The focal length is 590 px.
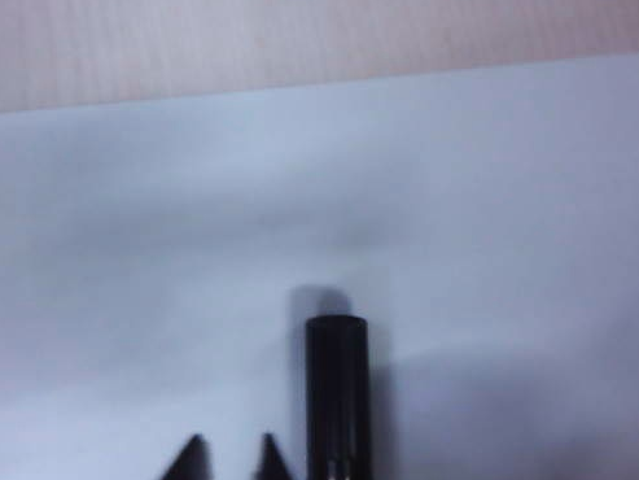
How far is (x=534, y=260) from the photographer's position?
0.153 m

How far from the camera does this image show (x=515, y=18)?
0.481ft

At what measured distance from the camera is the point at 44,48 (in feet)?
0.441

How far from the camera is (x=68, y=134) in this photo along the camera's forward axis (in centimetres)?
13.7

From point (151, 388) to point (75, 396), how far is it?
0.018 metres

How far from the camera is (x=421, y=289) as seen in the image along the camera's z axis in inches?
5.90

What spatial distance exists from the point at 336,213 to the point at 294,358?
3.7 centimetres

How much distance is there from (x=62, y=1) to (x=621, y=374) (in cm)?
16.6

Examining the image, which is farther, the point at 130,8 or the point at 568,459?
the point at 568,459

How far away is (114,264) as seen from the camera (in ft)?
0.461

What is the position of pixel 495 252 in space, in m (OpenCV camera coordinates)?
(0.044, 0.003, 0.151)

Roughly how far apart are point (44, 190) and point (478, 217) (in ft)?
0.348

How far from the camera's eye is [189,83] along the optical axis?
0.457ft

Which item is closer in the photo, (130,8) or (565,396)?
(130,8)

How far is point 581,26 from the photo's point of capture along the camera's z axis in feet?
0.488

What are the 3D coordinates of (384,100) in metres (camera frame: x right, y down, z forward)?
(0.016, -0.034, 0.145)

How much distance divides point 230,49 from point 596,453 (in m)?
0.138

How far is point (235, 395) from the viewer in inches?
5.78

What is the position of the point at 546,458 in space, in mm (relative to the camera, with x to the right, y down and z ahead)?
(58, 56, 157)
